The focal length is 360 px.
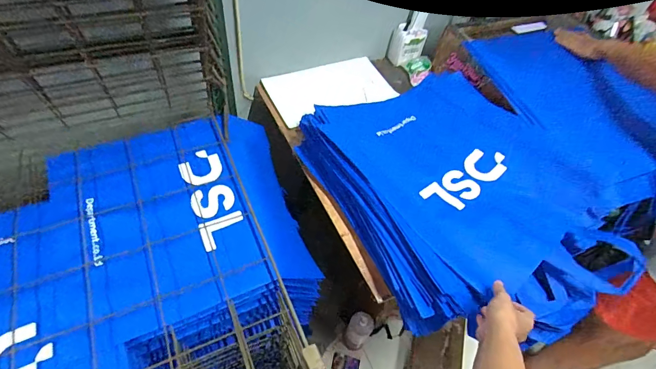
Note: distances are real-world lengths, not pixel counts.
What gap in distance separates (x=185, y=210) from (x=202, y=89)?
288 mm

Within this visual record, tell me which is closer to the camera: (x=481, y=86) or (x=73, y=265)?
(x=73, y=265)

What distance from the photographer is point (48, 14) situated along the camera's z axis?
1.988 feet

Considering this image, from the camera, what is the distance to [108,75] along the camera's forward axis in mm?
721

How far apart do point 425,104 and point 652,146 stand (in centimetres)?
51.5

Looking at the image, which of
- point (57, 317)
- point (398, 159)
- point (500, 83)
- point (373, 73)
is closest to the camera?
point (57, 317)

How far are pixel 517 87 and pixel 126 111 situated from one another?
3.266 feet

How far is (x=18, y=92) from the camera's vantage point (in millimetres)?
667

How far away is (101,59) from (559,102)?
3.519 ft

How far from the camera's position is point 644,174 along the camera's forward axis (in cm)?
80.7

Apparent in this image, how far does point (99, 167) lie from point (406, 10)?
0.981 meters

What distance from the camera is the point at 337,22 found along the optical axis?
1228 millimetres

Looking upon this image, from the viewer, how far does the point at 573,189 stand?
2.657 ft

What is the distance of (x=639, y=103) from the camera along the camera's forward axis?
0.842 metres

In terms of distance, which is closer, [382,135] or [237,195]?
[237,195]

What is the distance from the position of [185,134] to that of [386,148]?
0.481m

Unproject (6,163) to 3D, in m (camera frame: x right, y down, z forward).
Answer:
(-0.661, -0.044, 0.741)

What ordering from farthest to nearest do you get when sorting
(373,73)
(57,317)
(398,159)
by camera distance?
(373,73) > (398,159) > (57,317)

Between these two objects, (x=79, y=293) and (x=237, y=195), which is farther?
(x=237, y=195)

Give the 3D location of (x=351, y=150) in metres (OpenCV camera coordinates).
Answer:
(0.055, -0.079, 0.844)

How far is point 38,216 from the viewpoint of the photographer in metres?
0.685

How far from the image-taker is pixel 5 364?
537mm

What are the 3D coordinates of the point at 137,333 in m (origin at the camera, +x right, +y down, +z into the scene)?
(-0.309, 0.241, 0.584)
